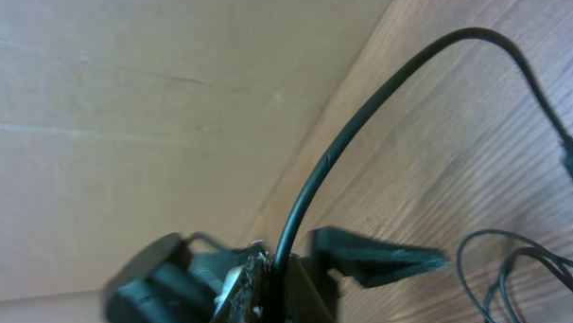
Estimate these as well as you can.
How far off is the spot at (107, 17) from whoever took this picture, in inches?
The spot at (107, 17) lies at roughly 14.8 inches from the camera.

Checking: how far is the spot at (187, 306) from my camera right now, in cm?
Relative to the camera, the spot at (187, 306) sits at a depth of 20.5 centimeters.

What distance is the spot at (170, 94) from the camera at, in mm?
The spot at (170, 94) sits 490 millimeters from the camera.

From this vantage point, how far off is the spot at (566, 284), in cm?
The spot at (566, 284) lies at roughly 29.9 centimeters from the camera.

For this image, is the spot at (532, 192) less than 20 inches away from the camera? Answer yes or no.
yes

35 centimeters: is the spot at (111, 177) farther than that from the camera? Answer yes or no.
yes

